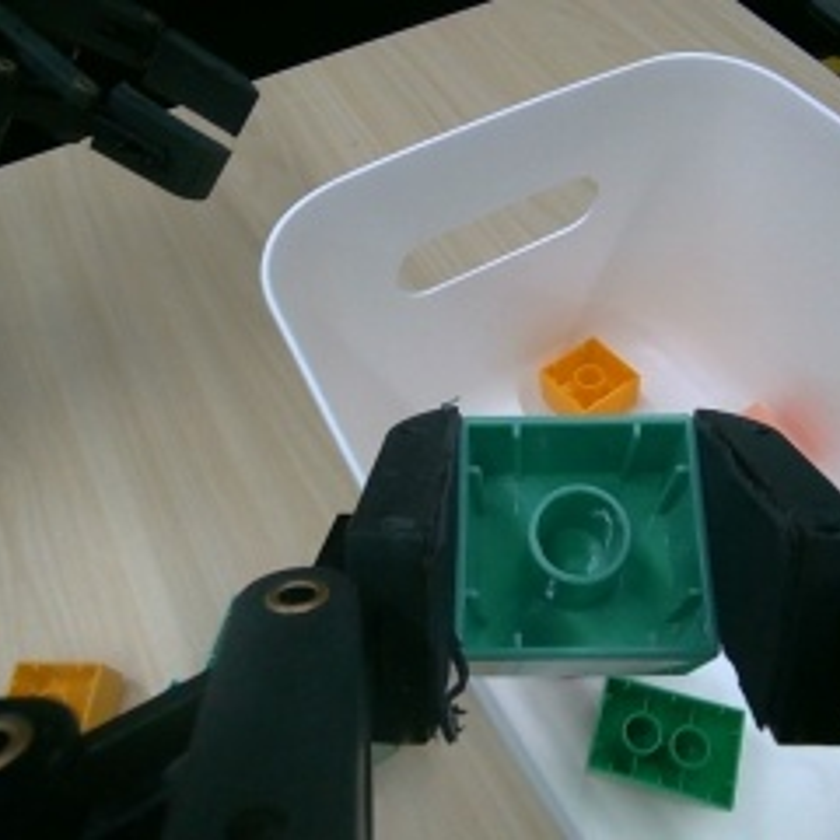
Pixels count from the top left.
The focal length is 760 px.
### How far off is the green block seen at x=666, y=736 from whoever took this picture (inches)? Just the number.
10

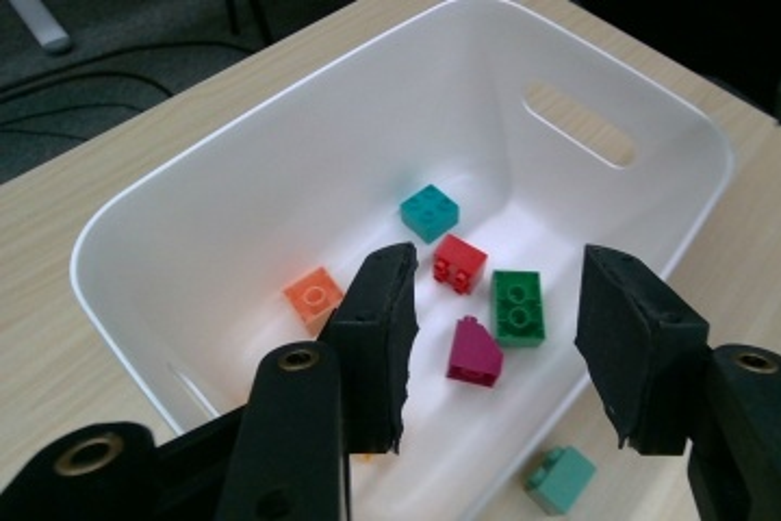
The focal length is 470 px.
### How far off is the teal block seen at x=556, y=483 from whoever took this picture (inches)? Just the number.
10

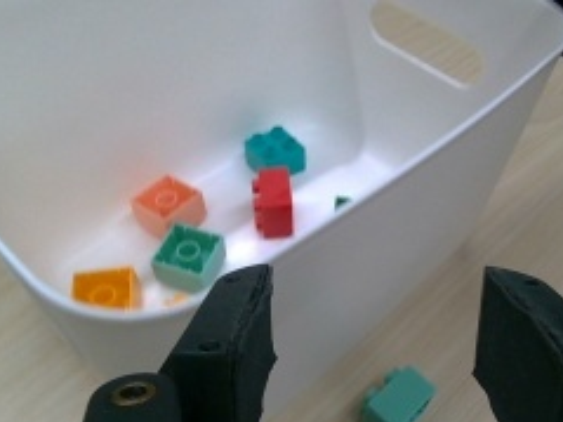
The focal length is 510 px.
### How far off is the orange brick seen at x=170, y=203 from whoever took this picture (inches)? Just the number.
13

